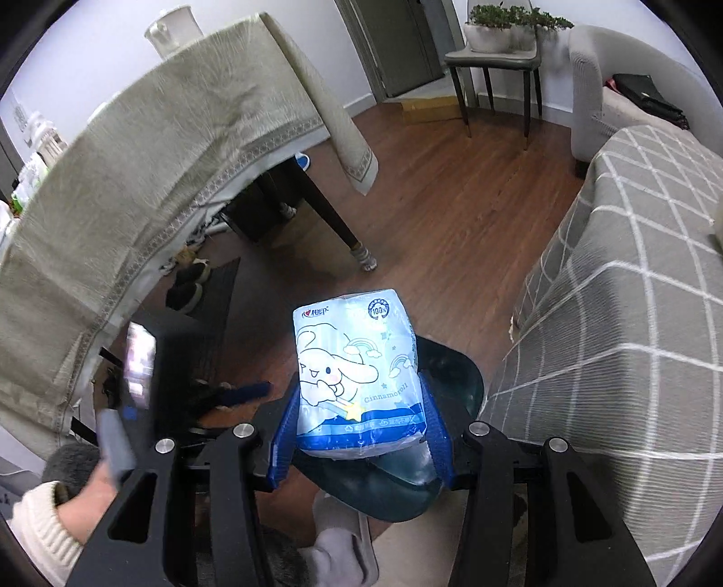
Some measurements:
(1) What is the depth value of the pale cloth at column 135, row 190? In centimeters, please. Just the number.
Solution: 27.9
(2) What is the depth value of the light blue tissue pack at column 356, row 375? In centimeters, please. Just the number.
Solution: 11.0
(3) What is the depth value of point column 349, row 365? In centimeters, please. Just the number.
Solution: 11.3
